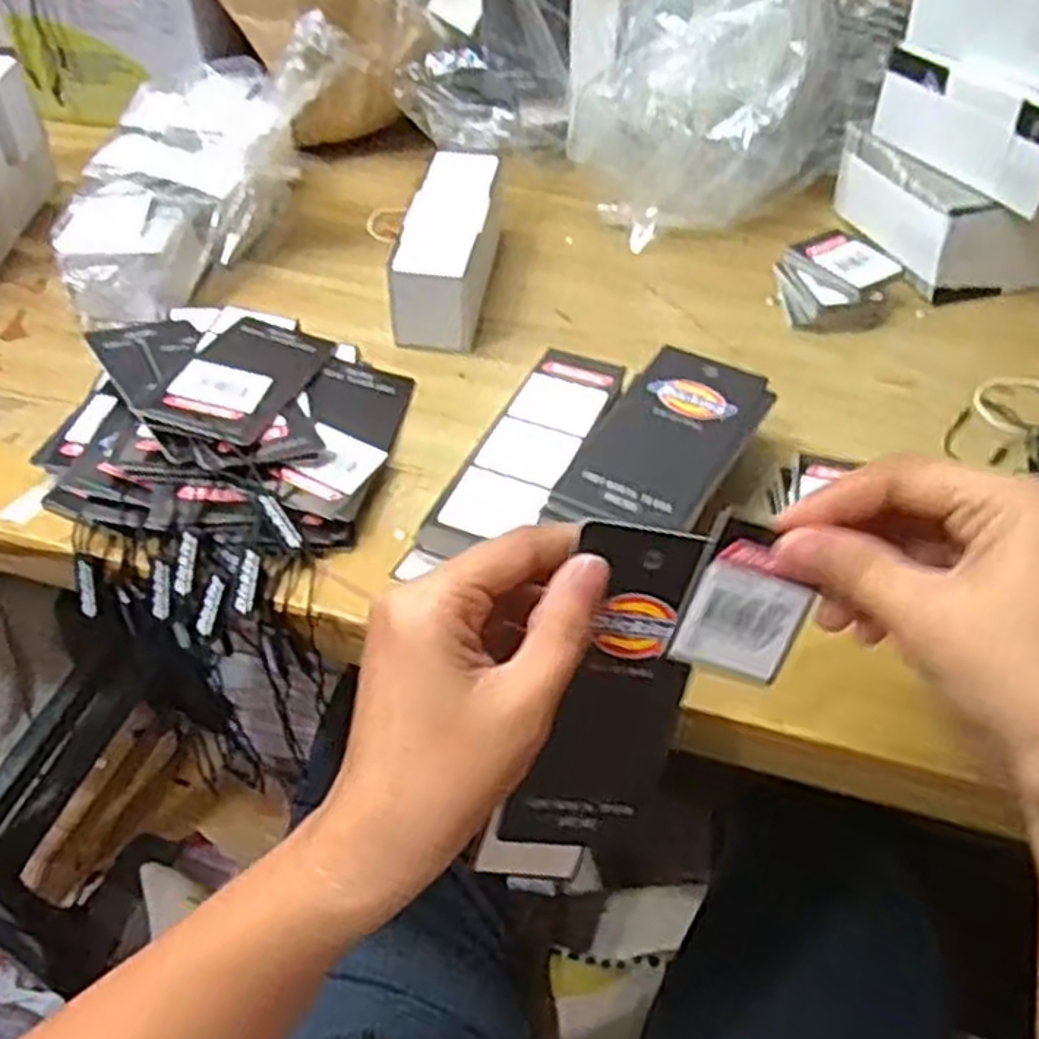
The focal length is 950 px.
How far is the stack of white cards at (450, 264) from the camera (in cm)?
49.5
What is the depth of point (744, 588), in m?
0.287
